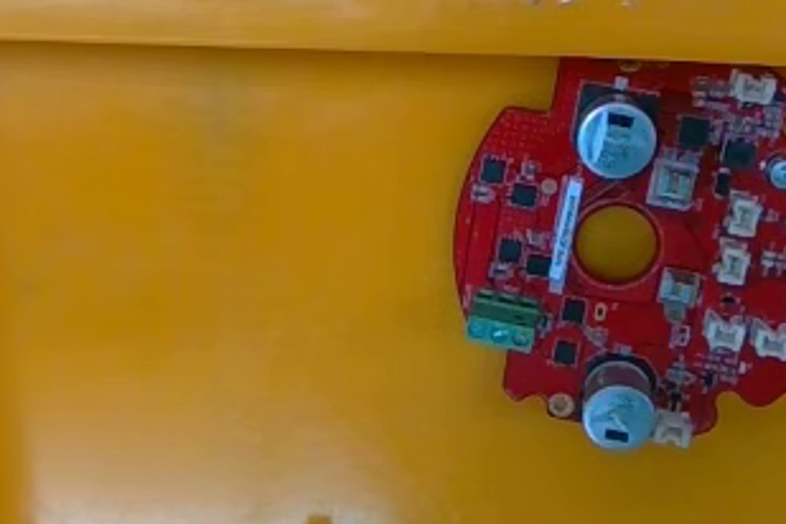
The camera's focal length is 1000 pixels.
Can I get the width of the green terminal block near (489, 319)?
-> 1.5 cm
